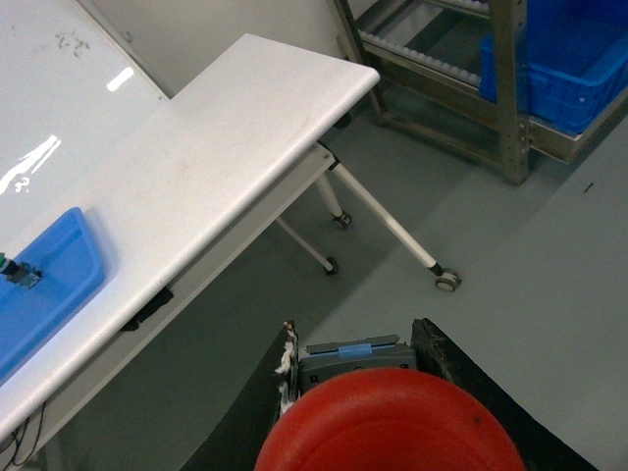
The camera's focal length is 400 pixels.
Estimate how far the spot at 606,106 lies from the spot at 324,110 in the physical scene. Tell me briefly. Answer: ~806mm
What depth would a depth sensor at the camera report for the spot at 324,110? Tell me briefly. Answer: I'd estimate 647mm.
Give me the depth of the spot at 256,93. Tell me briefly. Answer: Its depth is about 769mm.
